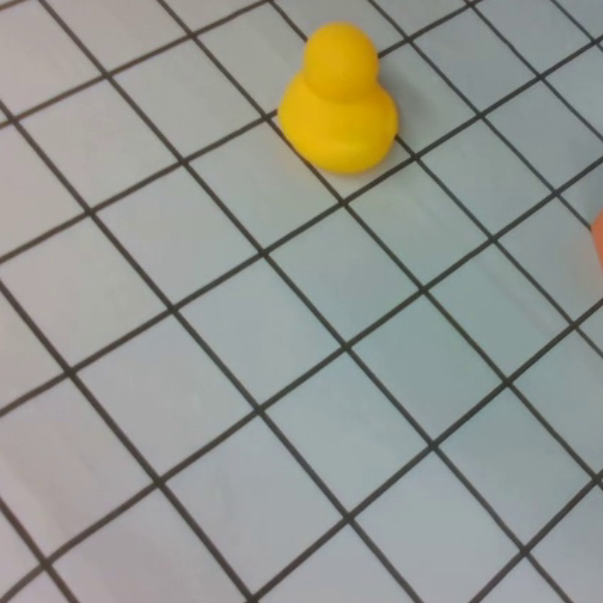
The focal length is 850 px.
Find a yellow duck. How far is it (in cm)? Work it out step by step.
Location: (338, 115)
Edge pixels: (318, 165), (371, 42)
Apparent size = √((371 − 318)² + (165 − 42)²) = 134 px
Actual size ≈ 5.3 cm
Distance from the camera = focal length × actual size / apparent size = 850 × 5.3 / 134 = 33.6 cm
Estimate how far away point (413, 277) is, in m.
0.342
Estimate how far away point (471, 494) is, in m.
0.308
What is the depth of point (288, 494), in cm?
29.5
